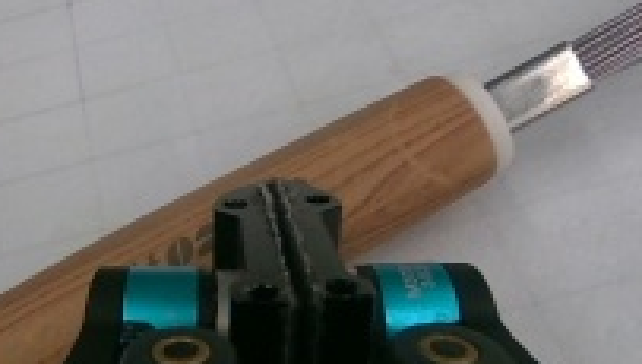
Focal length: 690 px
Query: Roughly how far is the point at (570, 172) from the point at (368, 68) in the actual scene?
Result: 4.8 centimeters
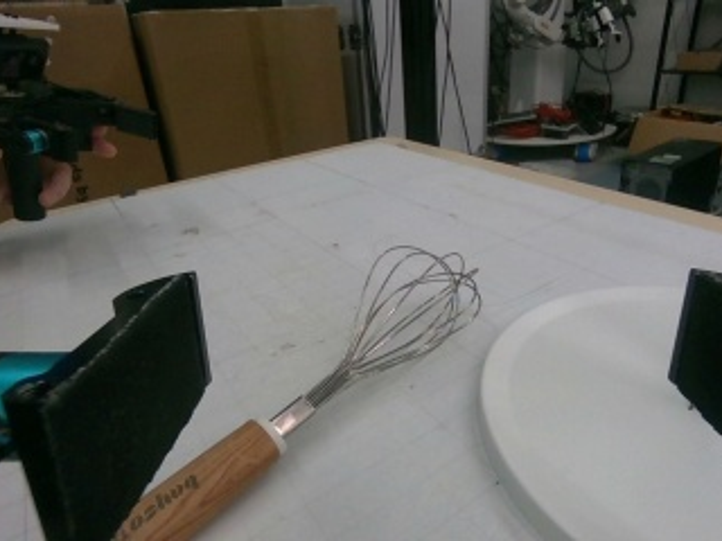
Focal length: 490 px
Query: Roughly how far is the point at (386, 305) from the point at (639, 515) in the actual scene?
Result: 19.3 centimeters
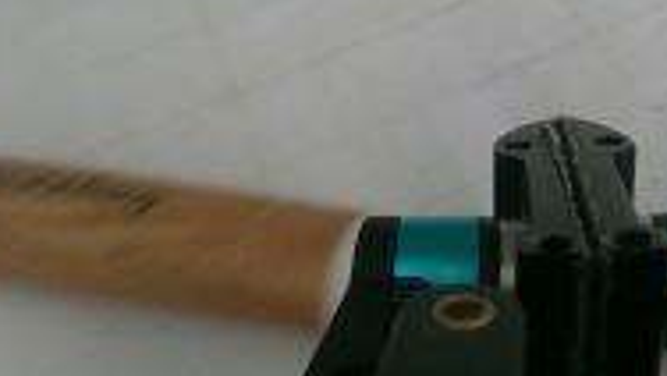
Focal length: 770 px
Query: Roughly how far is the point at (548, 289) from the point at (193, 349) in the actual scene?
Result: 8.3 centimeters
